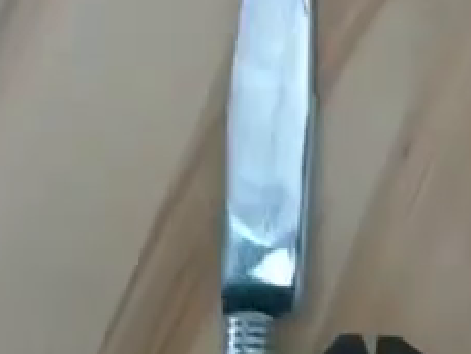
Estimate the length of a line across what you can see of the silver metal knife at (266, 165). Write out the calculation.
True size ≈ 1.8 cm
Edges: (227, 164), (308, 167)
Apparent size = √((308 - 227)² + (167 - 164)²) = 81 px
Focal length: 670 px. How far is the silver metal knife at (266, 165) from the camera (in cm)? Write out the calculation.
Depth = focal length · true size / apparent size = 670 · 1.8 / 81 = 14.9 cm
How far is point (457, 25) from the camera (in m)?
0.152
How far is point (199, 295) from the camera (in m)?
0.150
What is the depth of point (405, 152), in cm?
15.0
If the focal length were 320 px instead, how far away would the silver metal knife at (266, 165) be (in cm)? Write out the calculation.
Depth = focal length · true size / apparent size = 320 · 1.8 / 81 = 7.1 cm
